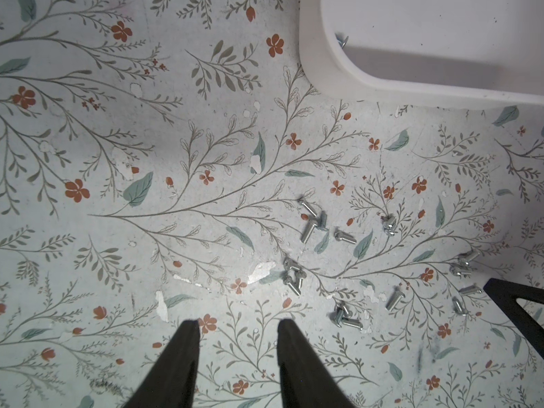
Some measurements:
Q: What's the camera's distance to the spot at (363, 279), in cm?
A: About 25.4 centimeters.
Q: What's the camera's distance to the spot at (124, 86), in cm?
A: About 17.2 centimeters.
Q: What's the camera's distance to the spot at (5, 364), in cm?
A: About 17.1 centimeters.
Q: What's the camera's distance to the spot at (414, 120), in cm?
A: About 24.4 centimeters.
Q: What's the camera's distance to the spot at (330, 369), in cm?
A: About 25.7 centimeters.
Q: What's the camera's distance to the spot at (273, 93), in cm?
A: About 20.6 centimeters.
